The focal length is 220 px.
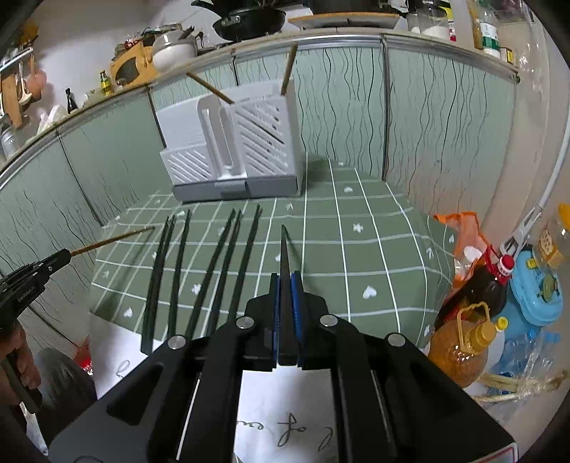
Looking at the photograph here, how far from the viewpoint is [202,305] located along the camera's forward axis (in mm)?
221

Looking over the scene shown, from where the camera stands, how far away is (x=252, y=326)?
0.08 m

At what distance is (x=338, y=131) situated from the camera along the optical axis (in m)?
0.59

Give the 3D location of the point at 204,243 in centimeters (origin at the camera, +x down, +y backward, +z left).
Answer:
(2.2, -29.8, 11.1)

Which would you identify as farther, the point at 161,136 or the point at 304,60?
the point at 161,136

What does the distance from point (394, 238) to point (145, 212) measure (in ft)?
1.48

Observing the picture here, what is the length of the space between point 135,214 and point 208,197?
7.30 inches

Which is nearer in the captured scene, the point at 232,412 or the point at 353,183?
the point at 232,412

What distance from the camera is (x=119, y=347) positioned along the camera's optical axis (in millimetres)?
176

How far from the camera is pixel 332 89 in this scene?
511 mm

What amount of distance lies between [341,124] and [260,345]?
0.64m

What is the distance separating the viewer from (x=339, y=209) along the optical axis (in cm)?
31.6

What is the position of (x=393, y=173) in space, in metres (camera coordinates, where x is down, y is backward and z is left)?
(-0.165, -0.595, -0.338)

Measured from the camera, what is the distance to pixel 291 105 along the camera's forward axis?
28.2cm

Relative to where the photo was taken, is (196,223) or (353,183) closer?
(196,223)

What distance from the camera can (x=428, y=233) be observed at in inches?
9.95

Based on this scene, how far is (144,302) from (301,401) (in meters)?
0.22
